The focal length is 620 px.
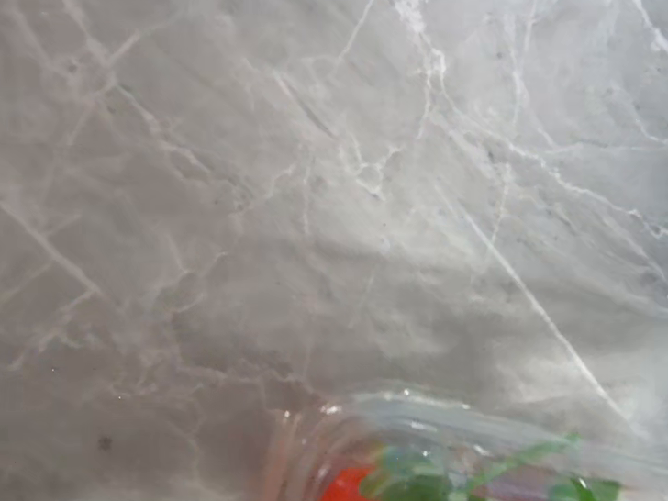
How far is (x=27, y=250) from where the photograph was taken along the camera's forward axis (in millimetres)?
111

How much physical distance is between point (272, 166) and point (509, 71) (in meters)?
0.060

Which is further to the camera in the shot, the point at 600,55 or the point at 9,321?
the point at 600,55

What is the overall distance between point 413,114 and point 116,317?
72mm

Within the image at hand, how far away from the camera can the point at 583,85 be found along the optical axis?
147mm

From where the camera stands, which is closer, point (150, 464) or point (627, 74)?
point (150, 464)

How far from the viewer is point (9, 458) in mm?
112

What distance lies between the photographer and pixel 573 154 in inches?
5.80

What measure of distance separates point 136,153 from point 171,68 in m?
0.016

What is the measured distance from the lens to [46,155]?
11.2 centimetres

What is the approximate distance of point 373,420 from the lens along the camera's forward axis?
0.134 m

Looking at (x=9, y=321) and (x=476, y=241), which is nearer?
(x=9, y=321)

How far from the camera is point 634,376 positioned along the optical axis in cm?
15.6

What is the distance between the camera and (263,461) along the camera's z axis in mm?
126

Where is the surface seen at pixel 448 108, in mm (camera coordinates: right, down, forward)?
(26, -30, 136)

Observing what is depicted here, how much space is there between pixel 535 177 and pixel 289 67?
63 millimetres

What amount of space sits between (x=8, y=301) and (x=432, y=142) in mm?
88

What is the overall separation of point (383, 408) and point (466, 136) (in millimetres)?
60

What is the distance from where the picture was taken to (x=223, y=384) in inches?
4.85

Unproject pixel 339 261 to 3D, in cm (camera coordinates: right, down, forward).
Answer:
(0.2, 0.2, 13.0)

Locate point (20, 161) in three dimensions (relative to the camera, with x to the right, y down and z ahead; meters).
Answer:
(-0.055, -0.015, 0.111)
